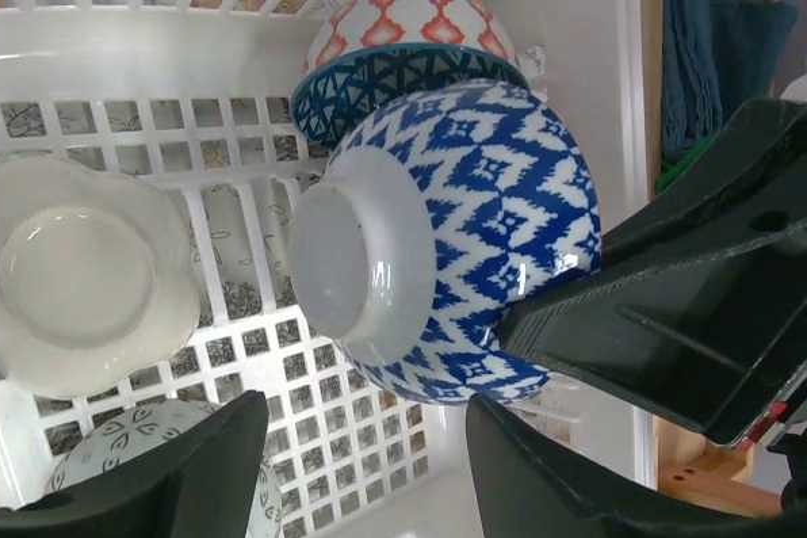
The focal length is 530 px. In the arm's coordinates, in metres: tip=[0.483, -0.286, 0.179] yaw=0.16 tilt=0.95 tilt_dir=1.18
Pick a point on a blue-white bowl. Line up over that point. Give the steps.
Blue-white bowl: at (450, 210)
Where the gripper would land: (194, 338)
Gap right in the image ≈ 0.016 m
Gap up in the image ≈ 0.051 m
Image right, in the arm's axes = (cos(yaw), sin(yaw)) = (cos(0.16), sin(0.16)) = (0.987, 0.159)
Image up, in the arm's axes = (-sin(yaw), cos(yaw)) = (-0.159, 0.987)
Move = gap right × image right + gap up × image up = 0.016 × (0.987, 0.159) + 0.051 × (-0.159, 0.987) = (0.008, 0.053) m
Target = tip + move = (0.483, -0.286) + (0.008, 0.053) = (0.491, -0.233) m
Distance to move = √(0.008² + 0.053²) = 0.054 m
Lined up before moving (within 0.02 m)? 0.054 ≥ 0.02, so no
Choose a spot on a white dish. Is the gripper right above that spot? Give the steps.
White dish: at (68, 285)
Where the gripper would land: (194, 338)
Gap right in the image ≈ -0.061 m
Gap up in the image ≈ 0.030 m
Image right, in the arm's axes = (cos(yaw), sin(yaw)) = (cos(0.16), sin(0.16)) = (0.987, 0.159)
Image up, in the arm's axes = (-sin(yaw), cos(yaw)) = (-0.159, 0.987)
Move = gap right × image right + gap up × image up = -0.061 × (0.987, 0.159) + 0.030 × (-0.159, 0.987) = (-0.065, 0.020) m
Target = tip + move = (0.483, -0.286) + (-0.065, 0.020) = (0.418, -0.266) m
Distance to move = √((-0.065)² + 0.020²) = 0.068 m
Lined up (within 0.02 m)? 0.068 ≥ 0.02, so no
